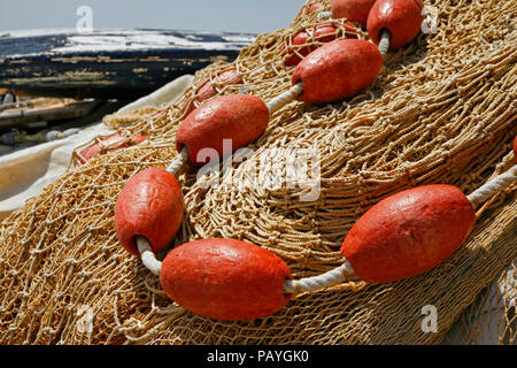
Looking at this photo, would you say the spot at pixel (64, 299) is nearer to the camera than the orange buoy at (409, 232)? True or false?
false

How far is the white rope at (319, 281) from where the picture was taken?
around 57.1 cm

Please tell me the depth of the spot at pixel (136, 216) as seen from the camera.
around 60.7 cm

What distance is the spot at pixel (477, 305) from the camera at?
around 61.3 cm

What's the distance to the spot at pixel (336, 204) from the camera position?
around 62.6 cm

